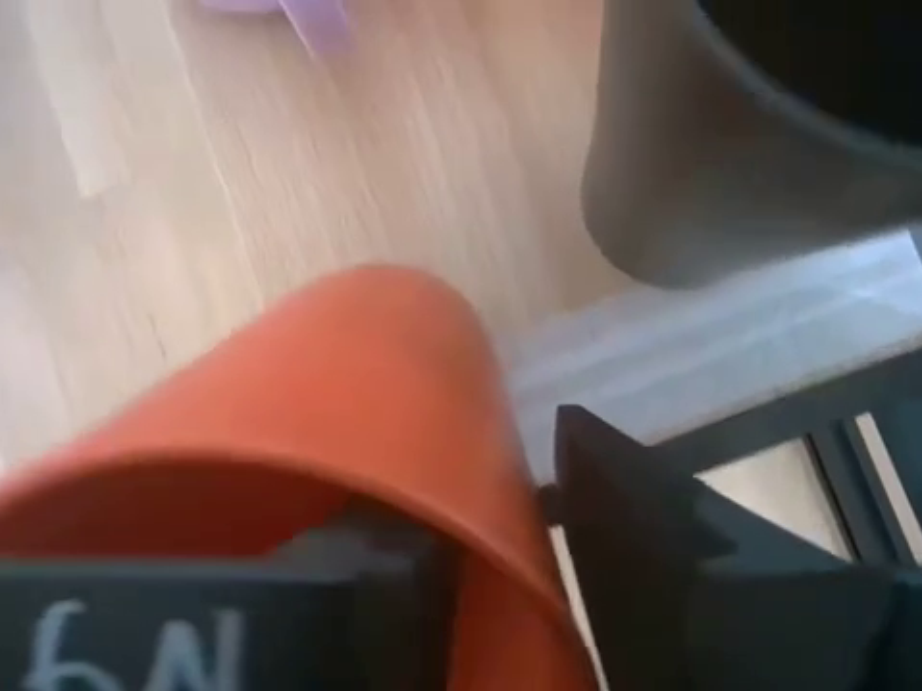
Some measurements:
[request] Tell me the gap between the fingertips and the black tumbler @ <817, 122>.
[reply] Approximately 0.067 m.
